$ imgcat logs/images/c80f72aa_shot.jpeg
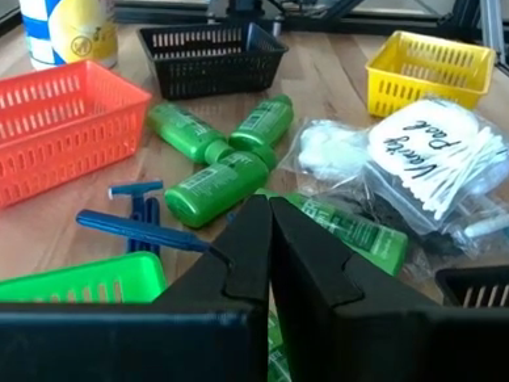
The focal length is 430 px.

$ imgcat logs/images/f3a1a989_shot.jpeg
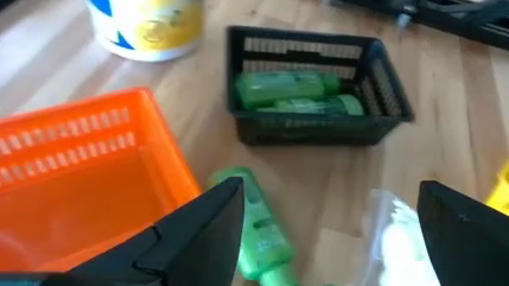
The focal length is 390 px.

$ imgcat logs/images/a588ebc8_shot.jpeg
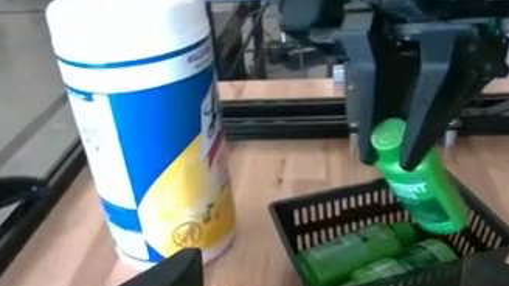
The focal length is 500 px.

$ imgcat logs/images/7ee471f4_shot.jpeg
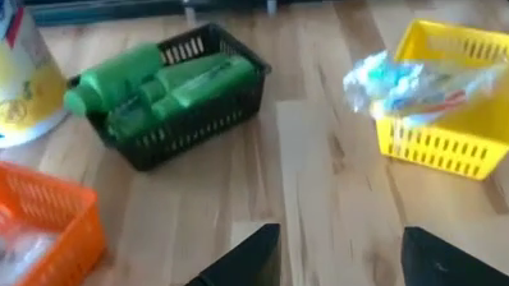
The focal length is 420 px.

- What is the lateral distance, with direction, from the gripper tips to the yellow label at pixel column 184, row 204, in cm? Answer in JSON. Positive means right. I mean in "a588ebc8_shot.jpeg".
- {"right_cm": -9.2}
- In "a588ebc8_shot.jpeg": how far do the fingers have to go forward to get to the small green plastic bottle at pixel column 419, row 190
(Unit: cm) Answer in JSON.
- {"answer_cm": 17.9}
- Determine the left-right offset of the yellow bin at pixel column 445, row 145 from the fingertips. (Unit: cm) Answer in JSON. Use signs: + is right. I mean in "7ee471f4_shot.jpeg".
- {"right_cm": 9.8}
